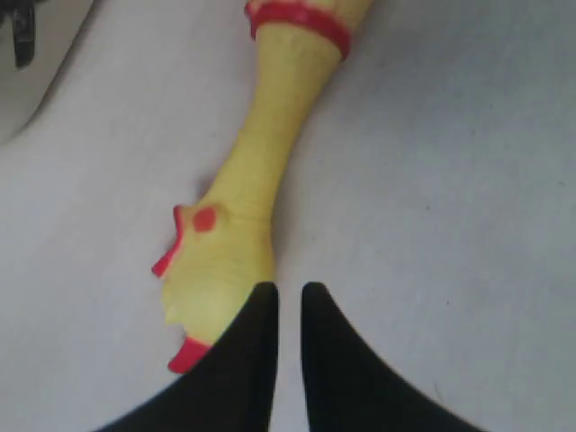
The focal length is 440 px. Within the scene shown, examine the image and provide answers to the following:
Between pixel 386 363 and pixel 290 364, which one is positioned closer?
pixel 386 363

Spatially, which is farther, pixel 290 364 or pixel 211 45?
pixel 211 45

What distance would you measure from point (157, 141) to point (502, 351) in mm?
201

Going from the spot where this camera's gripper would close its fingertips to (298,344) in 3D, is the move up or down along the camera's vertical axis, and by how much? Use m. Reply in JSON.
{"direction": "down", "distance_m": 0.040}

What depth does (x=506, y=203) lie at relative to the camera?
22.7cm

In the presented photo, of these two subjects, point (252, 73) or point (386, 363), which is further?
point (252, 73)

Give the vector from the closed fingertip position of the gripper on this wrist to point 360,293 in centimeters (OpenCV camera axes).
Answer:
(3.4, 1.7, 10.0)

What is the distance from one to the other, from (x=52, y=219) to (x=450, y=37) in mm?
226

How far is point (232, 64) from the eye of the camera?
9.28 inches

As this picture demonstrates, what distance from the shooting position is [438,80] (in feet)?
0.772

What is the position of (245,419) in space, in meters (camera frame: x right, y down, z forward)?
(-0.006, 0.034, 0.068)

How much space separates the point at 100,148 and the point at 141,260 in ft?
0.203

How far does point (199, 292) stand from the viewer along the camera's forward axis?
7.18 inches

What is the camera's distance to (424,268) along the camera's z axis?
222 mm

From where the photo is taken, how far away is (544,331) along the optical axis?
219 mm

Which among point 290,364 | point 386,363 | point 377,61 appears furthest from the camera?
point 377,61

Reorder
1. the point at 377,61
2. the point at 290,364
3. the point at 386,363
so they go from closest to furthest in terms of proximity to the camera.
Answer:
the point at 386,363 < the point at 290,364 < the point at 377,61

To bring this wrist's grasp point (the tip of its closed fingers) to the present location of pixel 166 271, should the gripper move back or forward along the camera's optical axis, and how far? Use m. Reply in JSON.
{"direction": "forward", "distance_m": 0.071}

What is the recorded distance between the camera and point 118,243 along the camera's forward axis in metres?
0.222

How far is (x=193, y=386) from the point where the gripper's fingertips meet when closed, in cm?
5.2

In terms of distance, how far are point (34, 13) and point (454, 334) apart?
253 mm

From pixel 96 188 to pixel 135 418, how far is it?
0.608 feet

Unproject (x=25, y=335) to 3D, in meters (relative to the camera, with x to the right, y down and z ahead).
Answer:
(-0.126, 0.067, 0.215)

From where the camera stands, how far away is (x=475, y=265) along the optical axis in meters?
0.223

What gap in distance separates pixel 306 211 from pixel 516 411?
0.453 ft

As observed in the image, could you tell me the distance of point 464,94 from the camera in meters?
0.235

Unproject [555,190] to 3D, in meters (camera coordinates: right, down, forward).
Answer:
(0.137, -0.003, 0.228)
